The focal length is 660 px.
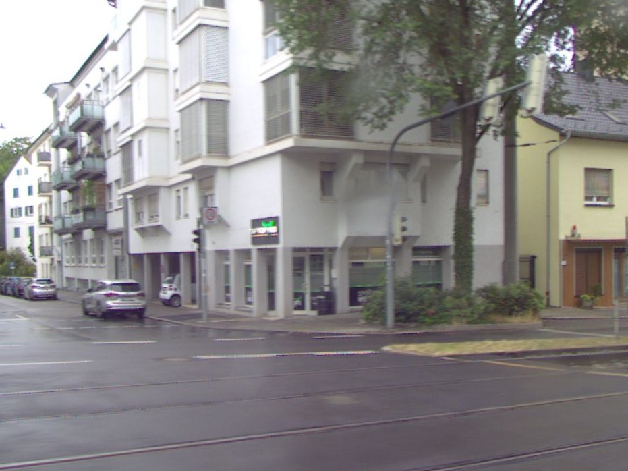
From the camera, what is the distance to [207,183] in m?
22.3

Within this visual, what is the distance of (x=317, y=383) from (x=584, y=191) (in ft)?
84.5

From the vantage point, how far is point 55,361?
31.8 ft

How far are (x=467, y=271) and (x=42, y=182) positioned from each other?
48564mm

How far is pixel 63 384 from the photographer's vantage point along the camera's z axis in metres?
7.91

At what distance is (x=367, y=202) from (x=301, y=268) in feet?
10.8

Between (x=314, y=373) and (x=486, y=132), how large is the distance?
2008 cm

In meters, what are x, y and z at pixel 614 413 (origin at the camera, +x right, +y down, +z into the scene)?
(3.10, 1.79, 7.26)

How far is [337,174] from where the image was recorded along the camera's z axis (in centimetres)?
2326

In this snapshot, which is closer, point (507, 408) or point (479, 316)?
point (507, 408)

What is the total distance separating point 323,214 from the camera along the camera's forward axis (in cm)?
2316

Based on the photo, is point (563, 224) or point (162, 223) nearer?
point (563, 224)

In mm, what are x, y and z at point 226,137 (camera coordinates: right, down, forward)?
(-3445, -3619, 25751)

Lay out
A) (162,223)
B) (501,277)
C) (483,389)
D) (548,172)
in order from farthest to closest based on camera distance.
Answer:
(162,223) → (548,172) → (501,277) → (483,389)

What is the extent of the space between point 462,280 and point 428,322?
2728 millimetres

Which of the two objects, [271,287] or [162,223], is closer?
[271,287]

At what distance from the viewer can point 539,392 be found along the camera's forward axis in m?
8.37

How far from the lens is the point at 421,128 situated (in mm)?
24289

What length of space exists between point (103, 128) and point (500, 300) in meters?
29.3

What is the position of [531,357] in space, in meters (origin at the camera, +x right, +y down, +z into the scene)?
(3.66, 2.01, 11.75)

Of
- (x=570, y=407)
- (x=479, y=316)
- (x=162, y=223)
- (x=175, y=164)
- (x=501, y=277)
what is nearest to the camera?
(x=570, y=407)

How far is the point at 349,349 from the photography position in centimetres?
1236

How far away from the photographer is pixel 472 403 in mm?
7643
